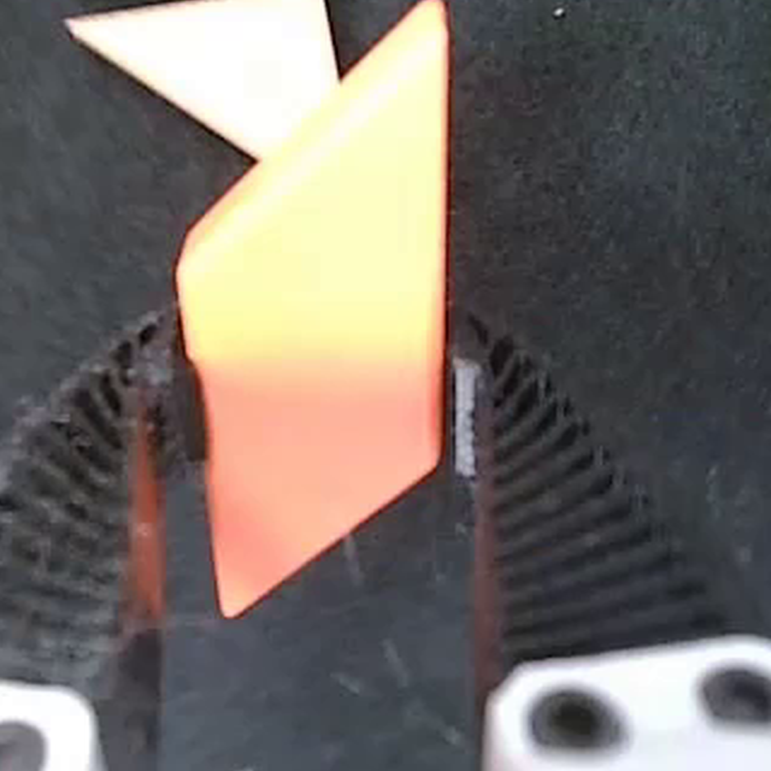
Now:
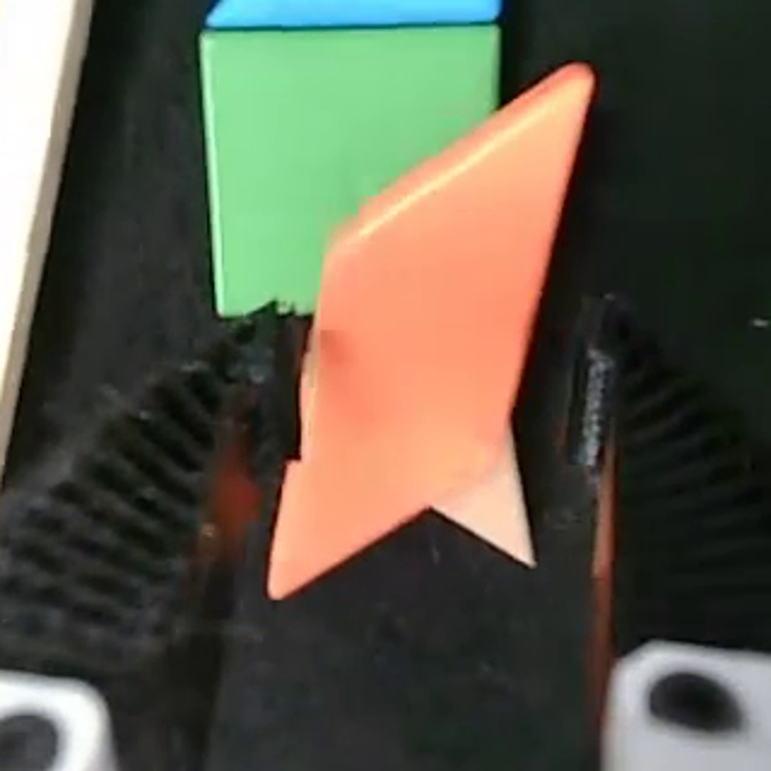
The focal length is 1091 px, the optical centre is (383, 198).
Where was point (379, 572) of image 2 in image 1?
hidden
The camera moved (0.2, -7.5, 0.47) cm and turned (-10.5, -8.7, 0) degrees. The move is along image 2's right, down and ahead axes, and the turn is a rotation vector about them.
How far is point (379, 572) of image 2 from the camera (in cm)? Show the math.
In image 1: hidden, so can't triangulate
Estimated depth ≈ 15.8 cm
